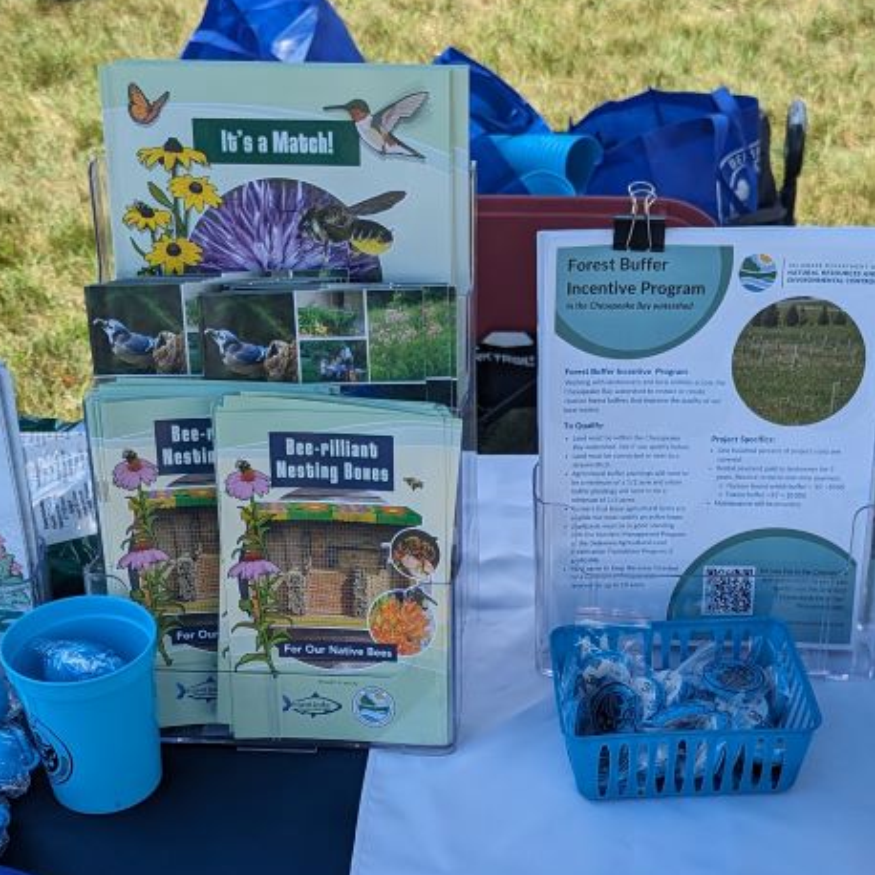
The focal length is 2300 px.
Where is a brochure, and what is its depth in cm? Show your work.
Pixel: (715, 425)
Endpoints: (702, 612), (725, 232)
Size in the image = sqrt((725 - 702)^2 + (612 - 232)^2) = 381 px
Physical size ≈ 23.0 cm
Depth = focal length * physical size / size in the image = 2300 * 23.0 / 381 = 138.8 cm
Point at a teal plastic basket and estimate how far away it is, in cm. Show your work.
Pixel: (688, 747)
Endpoints: (554, 709), (820, 717)
Size in the image = sqrt((820 - 554)^2 + (717 - 709)^2) = 266 px
Physical size ≈ 15.4 cm
Depth = focal length * physical size / size in the image = 2300 * 15.4 / 266 = 133.2 cm
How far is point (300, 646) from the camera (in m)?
1.36
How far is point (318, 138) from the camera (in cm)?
140.2
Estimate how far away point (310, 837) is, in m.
1.32
